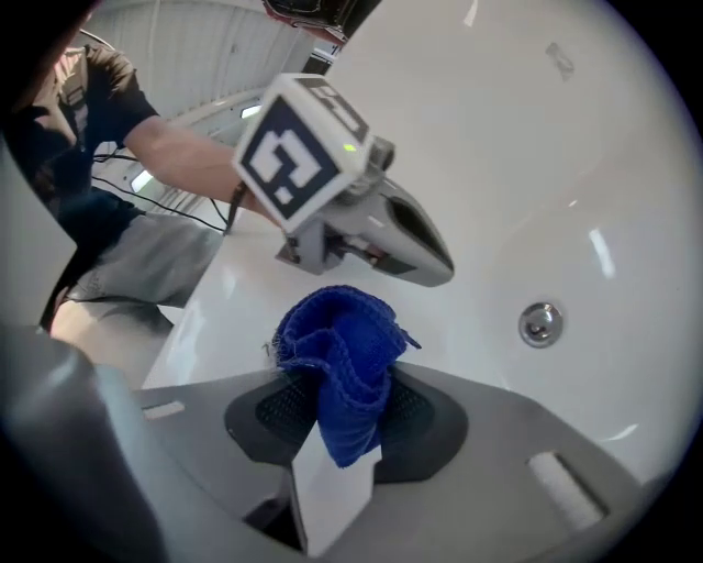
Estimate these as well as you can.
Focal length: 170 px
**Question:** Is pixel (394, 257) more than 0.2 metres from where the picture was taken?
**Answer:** No

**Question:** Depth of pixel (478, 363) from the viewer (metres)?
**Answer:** 0.180 metres

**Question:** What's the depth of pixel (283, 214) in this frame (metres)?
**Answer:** 0.100 metres

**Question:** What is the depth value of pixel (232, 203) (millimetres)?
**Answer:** 132 millimetres

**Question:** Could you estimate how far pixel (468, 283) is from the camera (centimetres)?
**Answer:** 22.6 centimetres

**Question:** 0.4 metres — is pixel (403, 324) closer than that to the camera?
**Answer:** Yes

